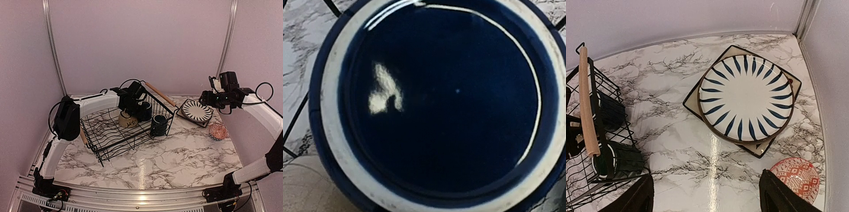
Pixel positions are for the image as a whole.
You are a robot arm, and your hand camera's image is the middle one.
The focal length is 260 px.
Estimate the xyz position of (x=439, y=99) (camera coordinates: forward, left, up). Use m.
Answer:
(0.074, -0.004, 0.002)

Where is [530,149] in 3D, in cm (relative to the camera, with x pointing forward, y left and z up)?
(6.7, -2.9, -1.2)

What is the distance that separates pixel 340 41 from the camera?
0.07 m

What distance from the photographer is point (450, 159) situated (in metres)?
0.07

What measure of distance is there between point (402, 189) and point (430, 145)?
0.57 inches

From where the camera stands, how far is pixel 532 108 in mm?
70

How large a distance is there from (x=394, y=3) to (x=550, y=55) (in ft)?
0.17

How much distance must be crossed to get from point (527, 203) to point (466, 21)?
5.6 cm

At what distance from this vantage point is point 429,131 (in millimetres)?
72

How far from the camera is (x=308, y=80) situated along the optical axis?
0.591ft

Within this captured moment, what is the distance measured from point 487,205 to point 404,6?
0.205 feet

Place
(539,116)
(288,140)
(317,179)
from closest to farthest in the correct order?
(539,116)
(317,179)
(288,140)

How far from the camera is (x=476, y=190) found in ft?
0.22

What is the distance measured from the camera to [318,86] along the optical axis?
7.0 cm

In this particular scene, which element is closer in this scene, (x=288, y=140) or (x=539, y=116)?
(x=539, y=116)

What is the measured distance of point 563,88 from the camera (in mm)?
68

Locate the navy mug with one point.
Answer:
(442,101)

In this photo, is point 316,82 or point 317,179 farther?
point 317,179
